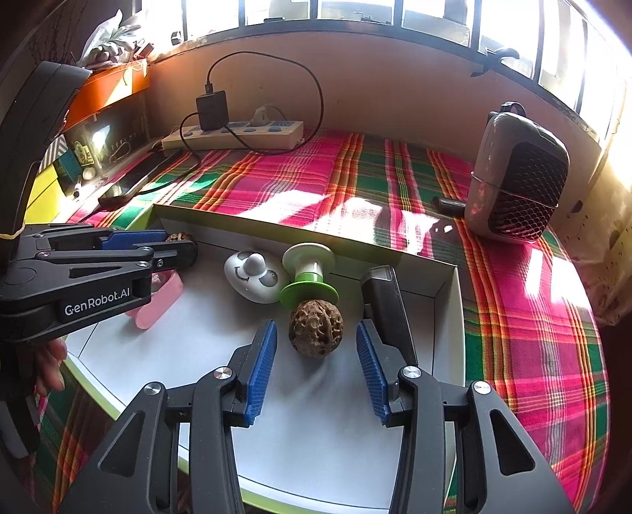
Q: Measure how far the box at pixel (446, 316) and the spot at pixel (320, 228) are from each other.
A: 12 centimetres
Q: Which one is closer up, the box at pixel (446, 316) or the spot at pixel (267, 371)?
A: the spot at pixel (267, 371)
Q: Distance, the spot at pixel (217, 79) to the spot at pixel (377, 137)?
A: 34 centimetres
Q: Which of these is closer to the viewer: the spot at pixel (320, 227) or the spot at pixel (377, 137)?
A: the spot at pixel (320, 227)
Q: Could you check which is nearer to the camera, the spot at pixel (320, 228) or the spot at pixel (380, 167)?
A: the spot at pixel (320, 228)
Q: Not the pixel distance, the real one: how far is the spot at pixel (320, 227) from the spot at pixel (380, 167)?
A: 16 centimetres
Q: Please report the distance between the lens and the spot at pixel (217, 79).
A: 35 centimetres
